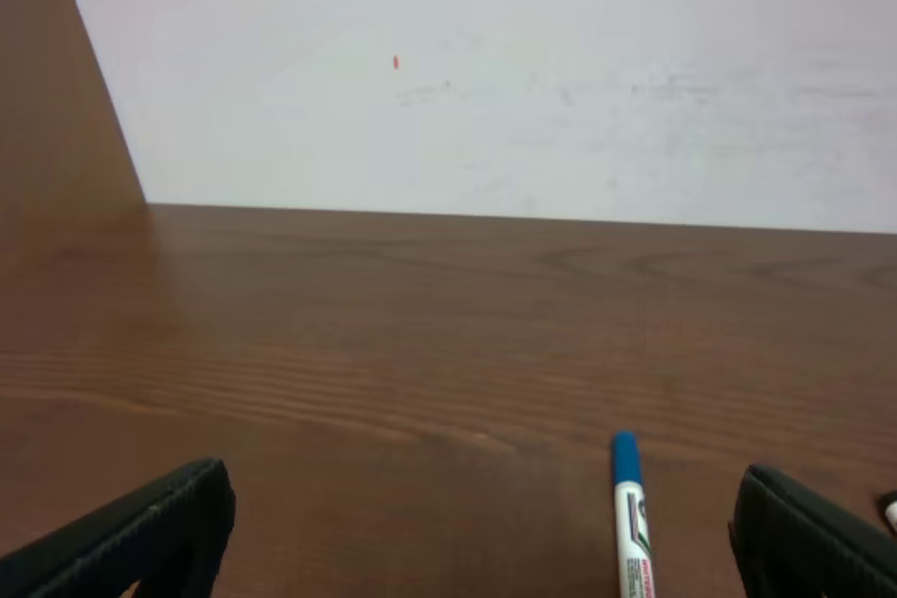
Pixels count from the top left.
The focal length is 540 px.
* **the blue-capped marker vertical displacement from TCP boresight, wrist camera:** Down 138 millimeters.
* **the blue-capped marker lateral offset relative to the gripper:** Right 73 millimeters.
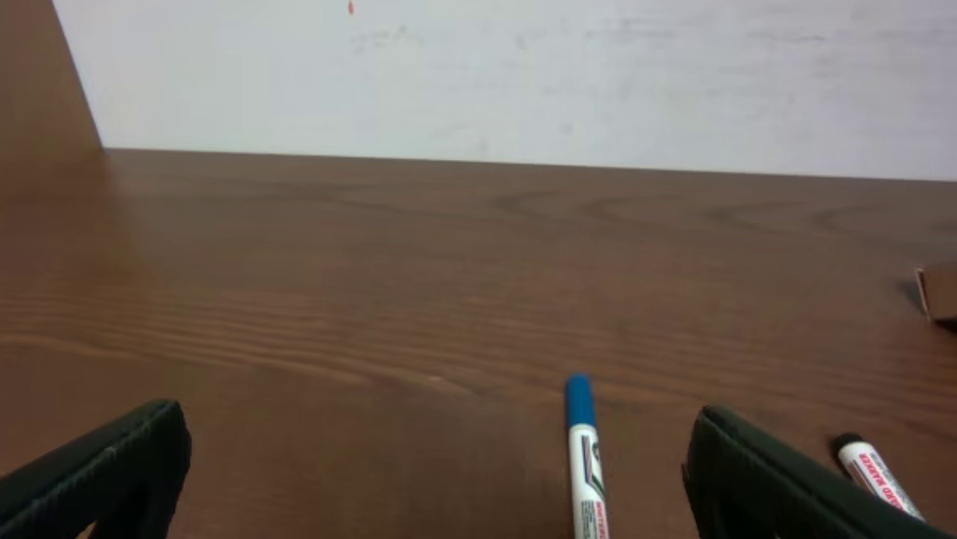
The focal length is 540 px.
* **the blue-capped marker vertical displacement from TCP boresight, wrist camera:** Down 138 millimeters.
* **the blue-capped marker lateral offset relative to the gripper:** Right 73 millimeters.
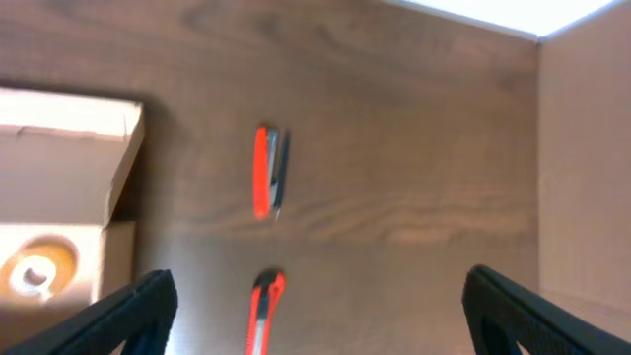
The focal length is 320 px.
* **the tape roll lateral offset relative to the gripper:** Left 282 millimeters.
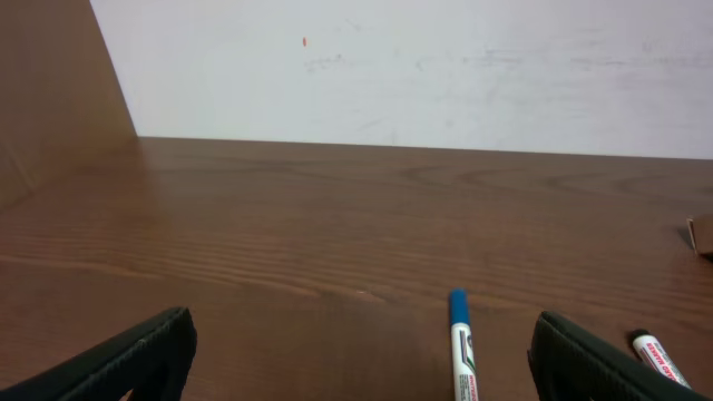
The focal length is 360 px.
* **the blue-capped marker lateral offset relative to the gripper:** Right 73 millimeters.
